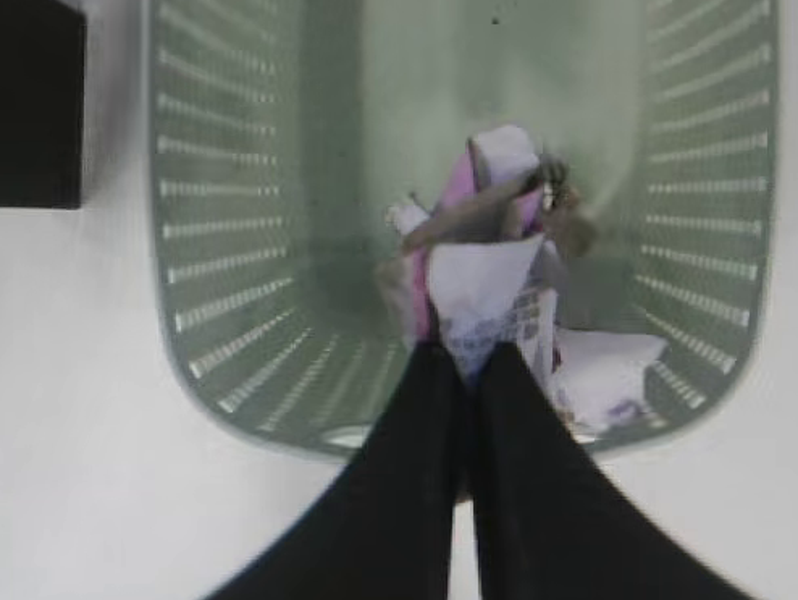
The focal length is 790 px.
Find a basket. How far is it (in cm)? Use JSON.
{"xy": [205, 233], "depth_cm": 22.2}
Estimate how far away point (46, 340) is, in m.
0.285
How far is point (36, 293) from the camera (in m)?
0.286
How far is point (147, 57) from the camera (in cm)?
19.6
